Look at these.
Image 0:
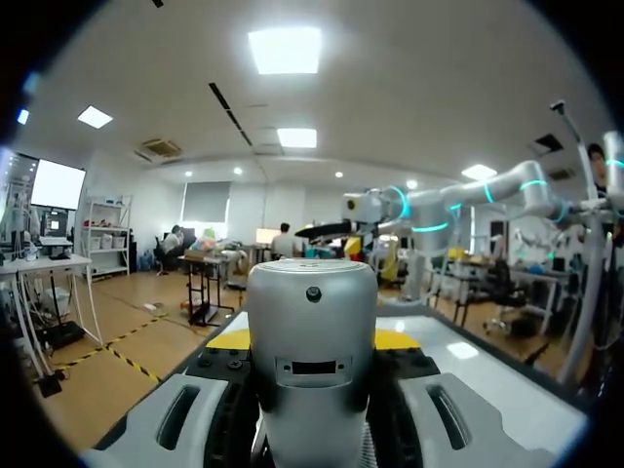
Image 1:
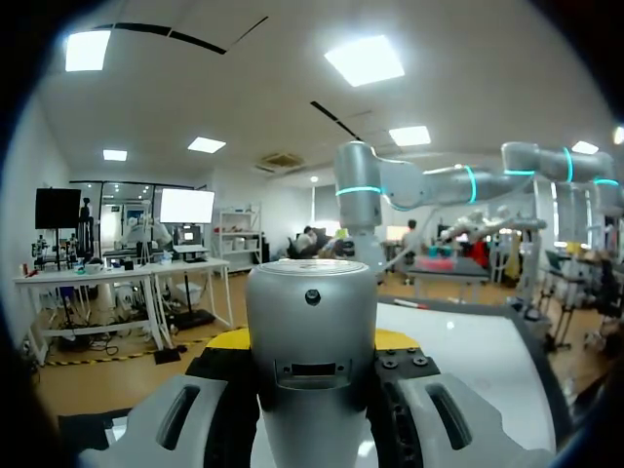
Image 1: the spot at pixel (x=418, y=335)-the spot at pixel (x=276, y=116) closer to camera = The spot at pixel (x=418, y=335)
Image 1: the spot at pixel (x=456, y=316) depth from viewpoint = 0.56m
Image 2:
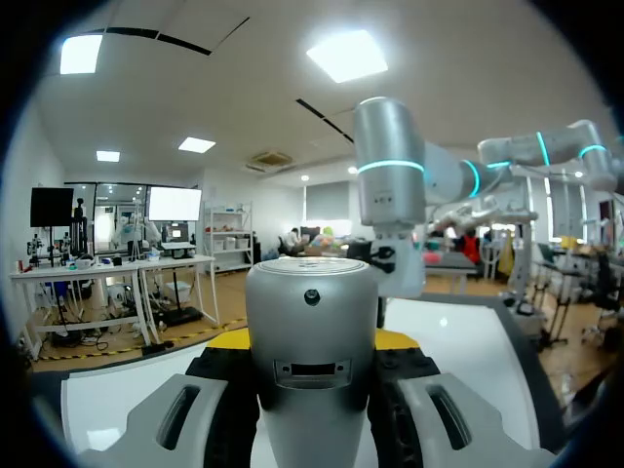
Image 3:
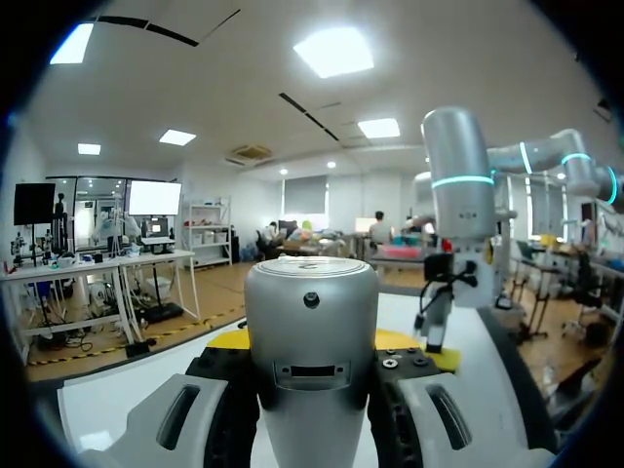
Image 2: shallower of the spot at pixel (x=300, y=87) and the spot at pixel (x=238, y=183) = The spot at pixel (x=300, y=87)
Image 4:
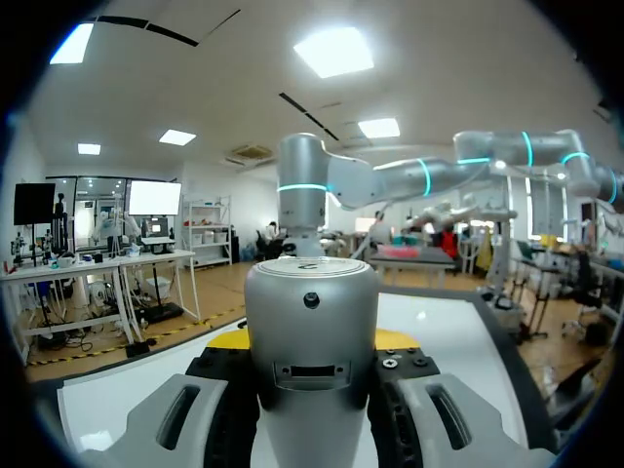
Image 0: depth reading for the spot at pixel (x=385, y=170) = 4.00m
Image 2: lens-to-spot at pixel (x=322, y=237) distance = 2.45m
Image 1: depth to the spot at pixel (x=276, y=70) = 1.52m
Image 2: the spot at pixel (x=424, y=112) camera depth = 2.15m
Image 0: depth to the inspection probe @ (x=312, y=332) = 0.07m
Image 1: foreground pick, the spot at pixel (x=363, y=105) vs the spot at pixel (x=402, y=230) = The spot at pixel (x=363, y=105)
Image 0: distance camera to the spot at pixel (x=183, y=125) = 2.31m
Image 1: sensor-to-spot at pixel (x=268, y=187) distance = 5.54m
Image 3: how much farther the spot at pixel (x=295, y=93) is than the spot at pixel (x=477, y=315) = 1.63m
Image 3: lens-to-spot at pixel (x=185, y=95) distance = 1.69m
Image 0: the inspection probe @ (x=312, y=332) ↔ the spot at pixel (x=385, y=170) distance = 4.46m
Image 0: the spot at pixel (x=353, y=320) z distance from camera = 0.07m
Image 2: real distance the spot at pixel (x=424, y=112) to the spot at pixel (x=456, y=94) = 0.63m
